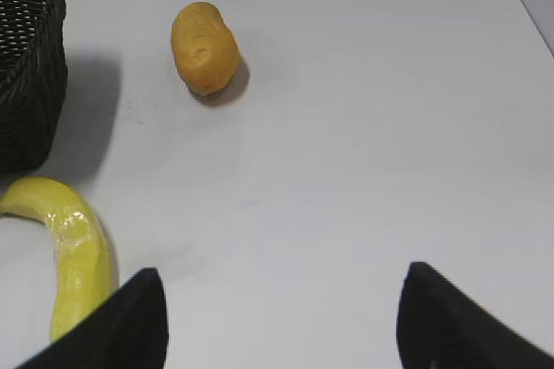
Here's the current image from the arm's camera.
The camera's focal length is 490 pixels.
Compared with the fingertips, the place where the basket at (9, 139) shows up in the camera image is higher.
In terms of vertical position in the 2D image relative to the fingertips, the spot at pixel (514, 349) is further down.
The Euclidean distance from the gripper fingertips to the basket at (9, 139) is 15.6 inches.
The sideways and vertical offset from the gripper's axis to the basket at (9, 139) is 9.0 inches left and 2.1 inches down.
